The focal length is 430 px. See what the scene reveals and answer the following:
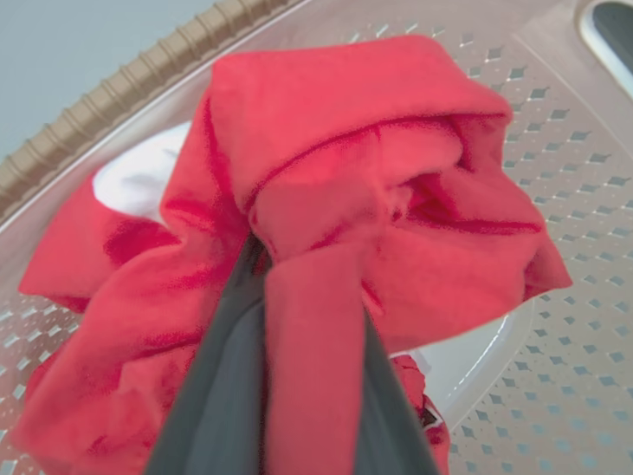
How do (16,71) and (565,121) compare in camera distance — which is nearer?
(565,121)

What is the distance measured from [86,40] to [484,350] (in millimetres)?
337

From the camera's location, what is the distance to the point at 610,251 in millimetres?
218

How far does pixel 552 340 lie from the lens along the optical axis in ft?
0.878

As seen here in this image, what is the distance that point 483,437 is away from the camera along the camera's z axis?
263 mm

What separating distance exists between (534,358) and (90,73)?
33.7 centimetres

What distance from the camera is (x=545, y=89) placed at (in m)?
0.181

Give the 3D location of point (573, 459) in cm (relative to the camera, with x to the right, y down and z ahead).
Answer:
(12.1, 10.5, 21.4)

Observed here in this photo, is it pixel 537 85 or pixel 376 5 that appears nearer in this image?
pixel 376 5

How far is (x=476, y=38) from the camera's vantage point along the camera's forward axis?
0.558 feet

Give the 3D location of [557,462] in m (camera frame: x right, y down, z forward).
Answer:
(0.116, 0.109, 0.220)

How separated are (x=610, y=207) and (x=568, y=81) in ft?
0.220

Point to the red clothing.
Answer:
(348, 135)

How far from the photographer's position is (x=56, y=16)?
0.259 meters

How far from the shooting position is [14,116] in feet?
0.835

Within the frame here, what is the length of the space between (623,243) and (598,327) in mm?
55

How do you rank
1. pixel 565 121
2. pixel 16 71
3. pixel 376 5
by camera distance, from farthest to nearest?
pixel 16 71 > pixel 565 121 > pixel 376 5

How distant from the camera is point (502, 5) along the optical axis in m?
0.155
